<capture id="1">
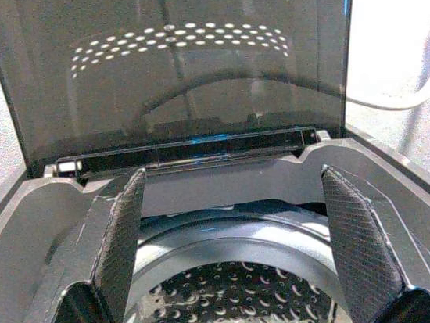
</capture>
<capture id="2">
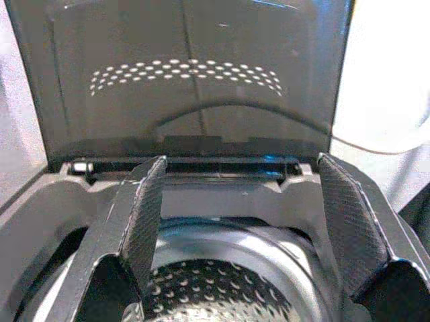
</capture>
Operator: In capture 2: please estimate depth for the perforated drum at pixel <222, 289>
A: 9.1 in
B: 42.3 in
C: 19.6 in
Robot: C
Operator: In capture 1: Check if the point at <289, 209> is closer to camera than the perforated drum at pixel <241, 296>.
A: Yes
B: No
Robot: A
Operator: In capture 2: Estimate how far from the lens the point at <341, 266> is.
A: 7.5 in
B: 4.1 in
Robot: B
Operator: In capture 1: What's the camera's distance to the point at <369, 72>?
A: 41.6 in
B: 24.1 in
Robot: B
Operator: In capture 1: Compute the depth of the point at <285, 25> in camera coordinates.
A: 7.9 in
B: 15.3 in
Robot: B
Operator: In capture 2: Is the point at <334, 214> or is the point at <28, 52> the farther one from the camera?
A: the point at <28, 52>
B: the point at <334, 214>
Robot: A
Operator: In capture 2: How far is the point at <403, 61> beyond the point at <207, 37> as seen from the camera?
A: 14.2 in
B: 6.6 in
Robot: B
